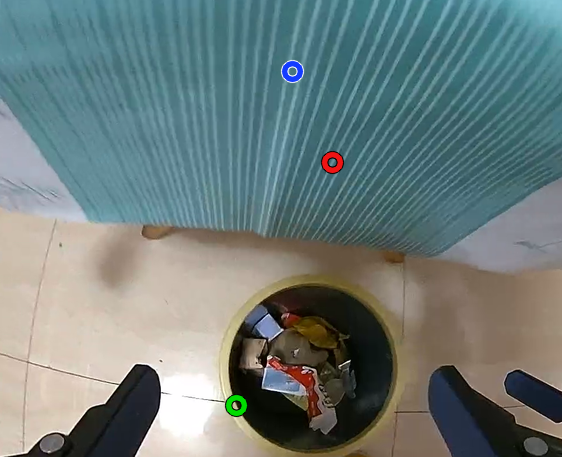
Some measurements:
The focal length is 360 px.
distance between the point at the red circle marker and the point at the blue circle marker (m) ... 0.049
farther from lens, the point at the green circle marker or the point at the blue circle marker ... point at the green circle marker
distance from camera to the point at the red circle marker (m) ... 0.141
